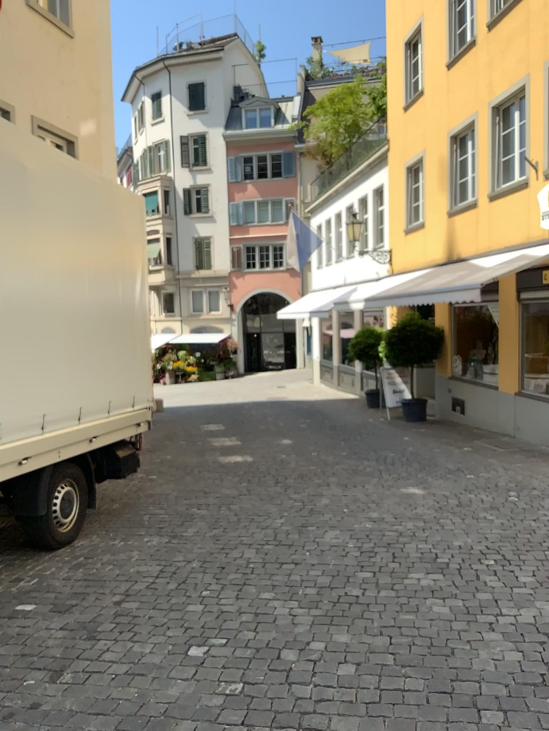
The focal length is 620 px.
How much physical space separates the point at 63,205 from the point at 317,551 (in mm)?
3324

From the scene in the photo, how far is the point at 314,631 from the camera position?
126 inches

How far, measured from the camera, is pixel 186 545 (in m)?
4.80

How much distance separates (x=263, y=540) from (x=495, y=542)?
1.75m

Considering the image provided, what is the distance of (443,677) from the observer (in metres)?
2.70

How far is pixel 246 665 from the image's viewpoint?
288 cm

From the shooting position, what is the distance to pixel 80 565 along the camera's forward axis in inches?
175

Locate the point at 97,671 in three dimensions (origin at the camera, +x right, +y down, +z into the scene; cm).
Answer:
(-85, 146, 292)

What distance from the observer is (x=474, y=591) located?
3.66 metres

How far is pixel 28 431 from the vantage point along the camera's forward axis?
434cm

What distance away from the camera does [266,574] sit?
4082 mm

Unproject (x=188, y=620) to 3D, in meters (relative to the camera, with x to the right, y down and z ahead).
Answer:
(-0.48, 1.43, 3.42)

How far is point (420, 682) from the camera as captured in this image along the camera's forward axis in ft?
8.74

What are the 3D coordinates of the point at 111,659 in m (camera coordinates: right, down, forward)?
(-0.80, 1.45, 3.02)

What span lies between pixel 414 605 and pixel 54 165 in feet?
13.2
